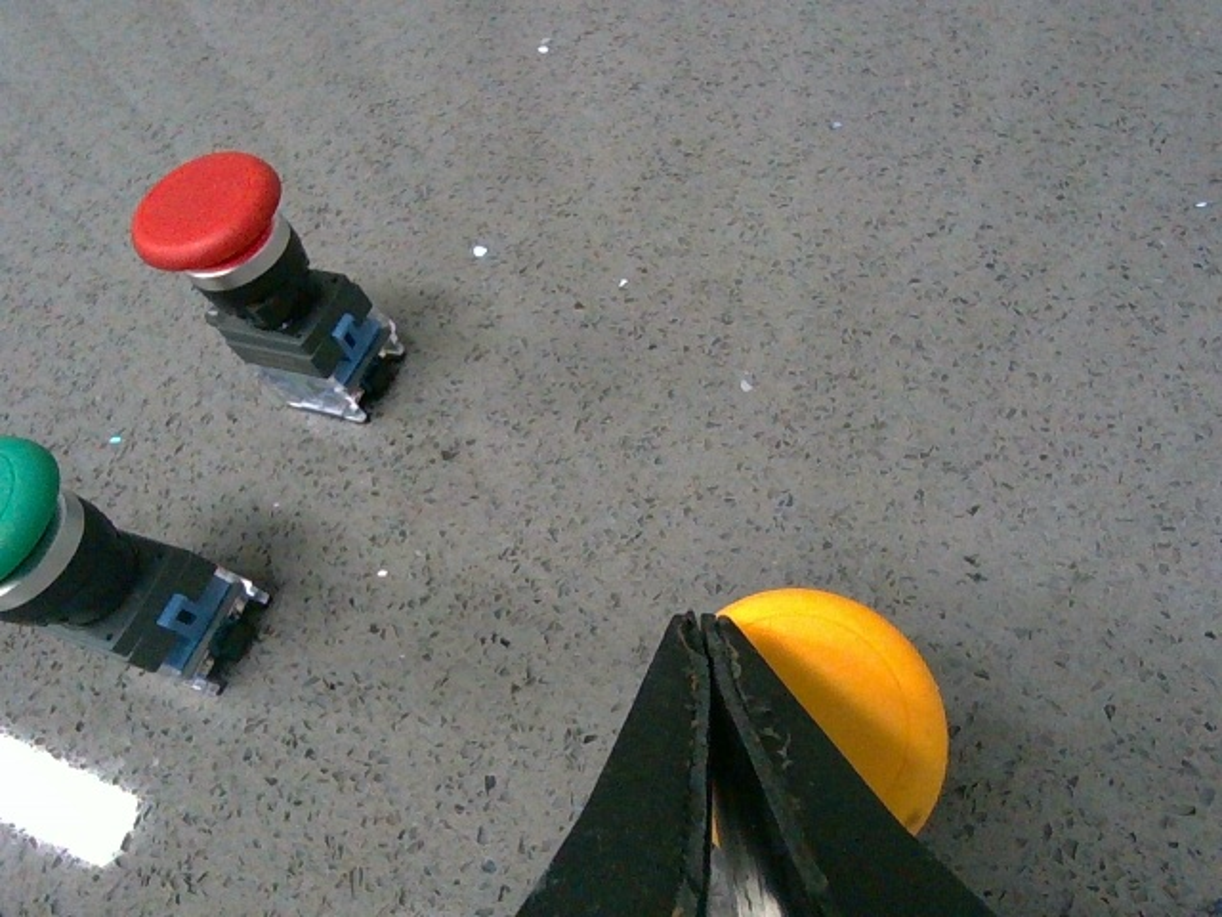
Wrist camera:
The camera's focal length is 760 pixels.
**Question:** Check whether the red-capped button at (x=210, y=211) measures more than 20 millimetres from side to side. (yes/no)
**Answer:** Yes.

